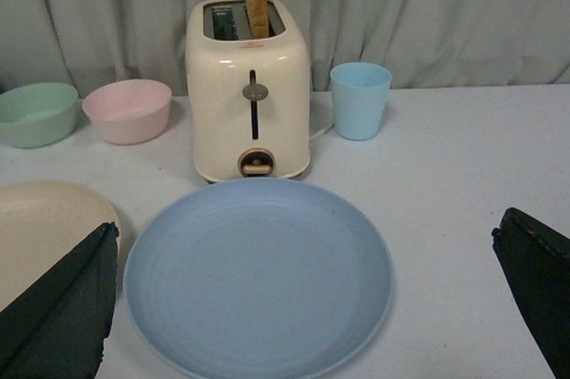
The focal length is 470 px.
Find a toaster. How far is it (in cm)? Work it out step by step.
Position in the image: (248, 85)
Edge pixels: (188, 92), (310, 84)
Size in the image = sqrt((310 - 188)**2 + (92 - 84)**2) = 122 px
Real size ~ 12.4 cm
Distance from the camera = focal length * real size / size in the image = 470 * 12.4 / 122 = 47.8 cm
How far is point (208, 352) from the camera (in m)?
0.343
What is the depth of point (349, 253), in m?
0.419
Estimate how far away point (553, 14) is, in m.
0.648
